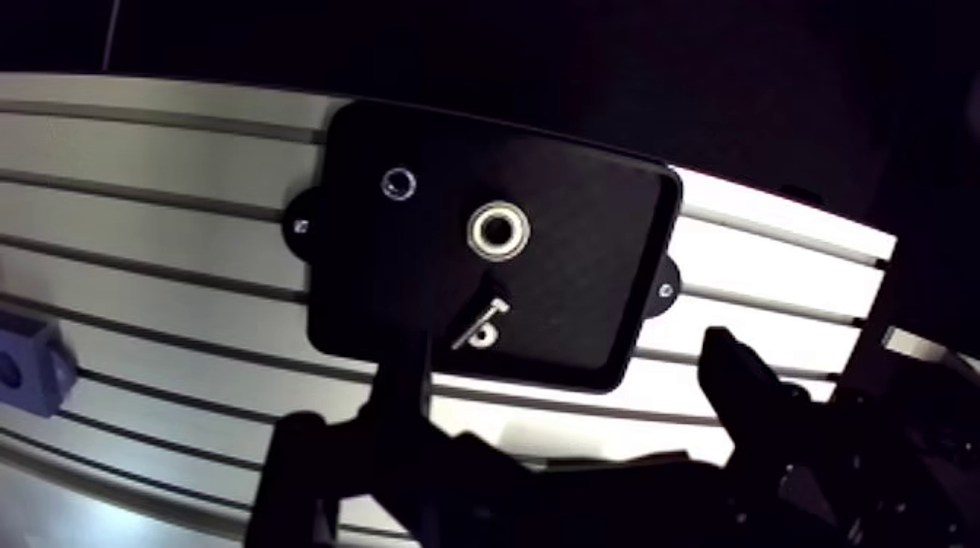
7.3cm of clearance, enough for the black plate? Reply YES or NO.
NO.
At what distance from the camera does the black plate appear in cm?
32.7cm.
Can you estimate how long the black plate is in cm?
21.9cm.
